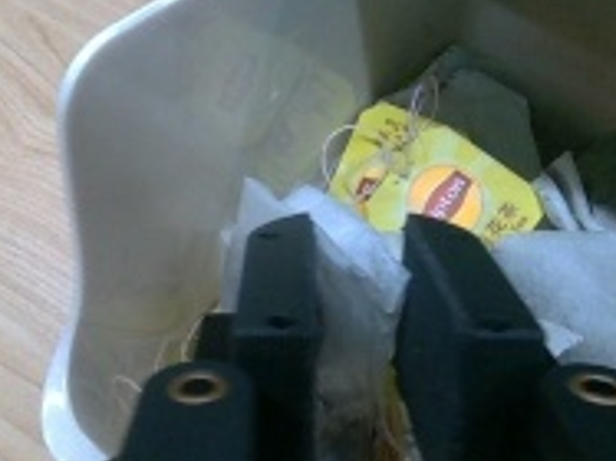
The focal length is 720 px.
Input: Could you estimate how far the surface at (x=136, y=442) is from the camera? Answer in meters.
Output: 0.062 meters.
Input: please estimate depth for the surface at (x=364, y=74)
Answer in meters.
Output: 0.158 meters.
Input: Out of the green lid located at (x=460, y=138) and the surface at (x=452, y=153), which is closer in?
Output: No green lid in view.
